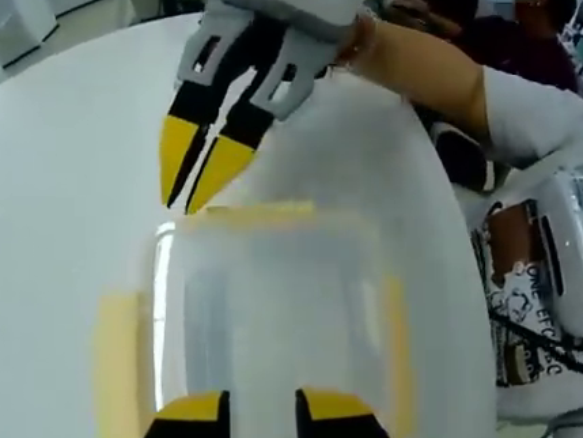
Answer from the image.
closer to camera: point [50, 234] or point [144, 354]?
(A) point [50, 234] (B) point [144, 354]
=> (B)
Where along the depth axis is point [273, 256], counting from the camera?
(A) 9.3in (B) 13.1in
=> (A)
Work out how far point [273, 256] is from point [485, 314].
(A) 8.7in (B) 17.5in
=> (A)
